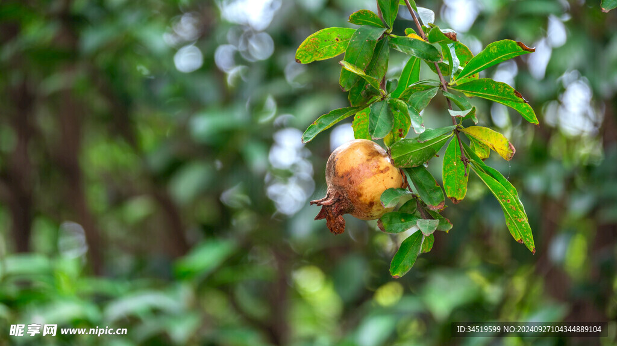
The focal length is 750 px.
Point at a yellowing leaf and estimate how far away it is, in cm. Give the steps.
Location: (491, 140)
Edge pixels: (466, 127), (514, 153)
Size in pixels = sqrt((514 - 466)**2 + (153 - 127)**2) = 55 px
Physical size ~ 3.8 cm
Depth = focal length * physical size / size in pixels = 750 * 3.8 / 55 = 51.8 cm
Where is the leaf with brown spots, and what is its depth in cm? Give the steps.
Location: (508, 201)
Edge pixels: (464, 143), (534, 253)
Size in pixels = sqrt((534 - 464)**2 + (253 - 143)**2) = 130 px
Physical size ~ 9.1 cm
Depth = focal length * physical size / size in pixels = 750 * 9.1 / 130 = 52.5 cm
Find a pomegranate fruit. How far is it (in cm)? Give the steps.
Location: (357, 183)
Edge pixels: (329, 228), (381, 147)
Size in pixels = sqrt((381 - 329)**2 + (228 - 147)**2) = 96 px
Physical size ~ 6.8 cm
Depth = focal length * physical size / size in pixels = 750 * 6.8 / 96 = 53.1 cm
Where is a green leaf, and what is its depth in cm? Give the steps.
Location: (498, 95)
Edge pixels: (451, 86), (535, 113)
Size in pixels = sqrt((535 - 451)**2 + (113 - 86)**2) = 88 px
Physical size ~ 6.2 cm
Depth = focal length * physical size / size in pixels = 750 * 6.2 / 88 = 52.8 cm
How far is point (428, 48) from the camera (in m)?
0.522
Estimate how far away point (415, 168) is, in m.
0.534
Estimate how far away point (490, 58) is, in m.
0.540
